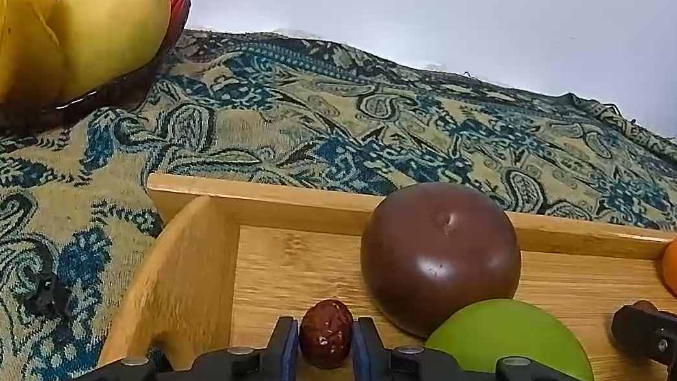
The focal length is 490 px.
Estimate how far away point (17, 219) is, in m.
0.201
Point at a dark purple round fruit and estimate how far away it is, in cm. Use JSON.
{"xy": [438, 257], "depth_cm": 16.6}
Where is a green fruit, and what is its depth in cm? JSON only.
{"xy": [512, 342], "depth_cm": 12.3}
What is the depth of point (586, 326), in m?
0.205
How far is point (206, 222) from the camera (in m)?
0.191
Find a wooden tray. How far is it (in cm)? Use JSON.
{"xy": [201, 257], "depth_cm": 17.7}
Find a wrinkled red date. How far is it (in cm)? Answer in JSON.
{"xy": [326, 333], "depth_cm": 15.6}
